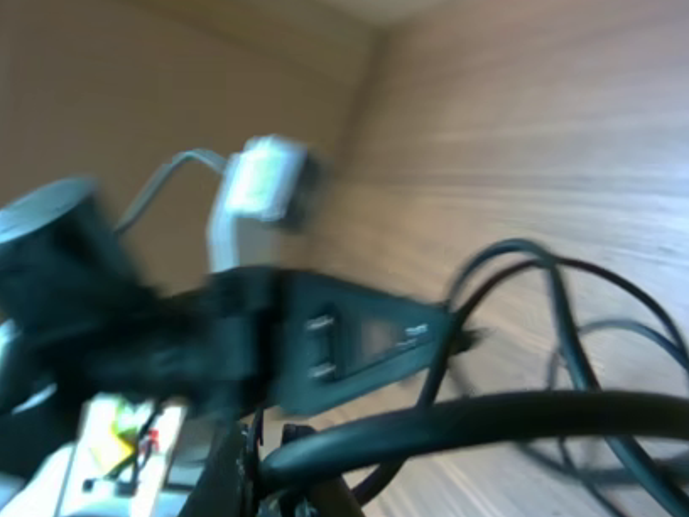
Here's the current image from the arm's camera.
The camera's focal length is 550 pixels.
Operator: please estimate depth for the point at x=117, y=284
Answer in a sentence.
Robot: The point at x=117, y=284 sits about 10.2 in away.
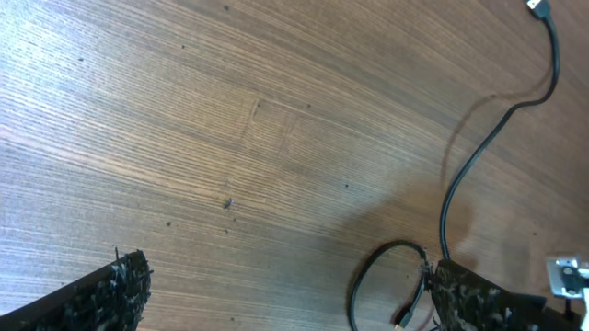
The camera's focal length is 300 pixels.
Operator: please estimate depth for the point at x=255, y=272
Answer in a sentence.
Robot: The point at x=255, y=272 sits about 11.0 in away.
